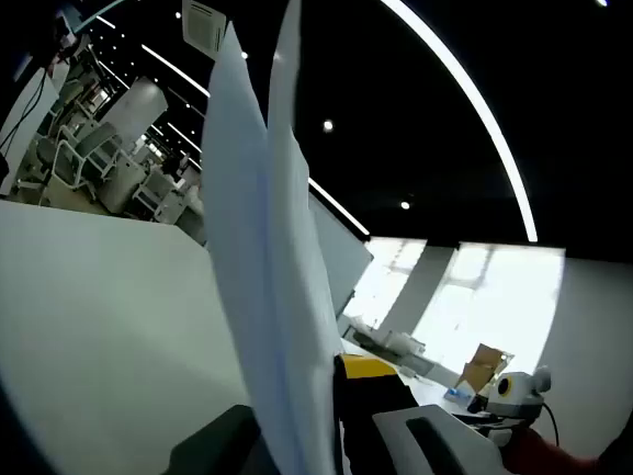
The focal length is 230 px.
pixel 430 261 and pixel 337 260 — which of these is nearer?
pixel 337 260

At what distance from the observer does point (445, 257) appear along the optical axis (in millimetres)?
3144

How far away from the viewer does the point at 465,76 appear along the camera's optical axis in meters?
1.07

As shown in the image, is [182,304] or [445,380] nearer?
[182,304]

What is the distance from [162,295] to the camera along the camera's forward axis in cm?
23.9

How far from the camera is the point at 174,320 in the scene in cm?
20.8

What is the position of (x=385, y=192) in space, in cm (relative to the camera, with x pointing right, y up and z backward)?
(112.2, 74.1, -361.8)

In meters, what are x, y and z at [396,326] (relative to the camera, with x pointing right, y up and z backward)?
(1.154, -1.289, -3.045)

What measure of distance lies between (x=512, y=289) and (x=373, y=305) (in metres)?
2.29

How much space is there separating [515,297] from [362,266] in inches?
79.35

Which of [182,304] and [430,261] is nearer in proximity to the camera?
[182,304]

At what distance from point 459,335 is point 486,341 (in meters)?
0.39

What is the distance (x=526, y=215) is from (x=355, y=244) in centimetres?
185.7

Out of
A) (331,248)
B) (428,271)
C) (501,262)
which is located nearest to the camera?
(331,248)

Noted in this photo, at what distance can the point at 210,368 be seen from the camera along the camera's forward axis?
176 mm

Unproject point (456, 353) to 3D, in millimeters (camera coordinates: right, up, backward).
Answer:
(1619, -1350, -2079)

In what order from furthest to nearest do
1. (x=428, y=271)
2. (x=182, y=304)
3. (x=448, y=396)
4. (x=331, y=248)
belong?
1. (x=428, y=271)
2. (x=331, y=248)
3. (x=448, y=396)
4. (x=182, y=304)

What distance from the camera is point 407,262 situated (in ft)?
12.44

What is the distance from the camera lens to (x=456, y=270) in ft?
9.37

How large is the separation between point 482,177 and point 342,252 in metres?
1.97

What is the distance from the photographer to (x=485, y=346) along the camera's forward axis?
4.006 ft

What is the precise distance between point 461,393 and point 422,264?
278.3 cm

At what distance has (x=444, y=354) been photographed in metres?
2.20
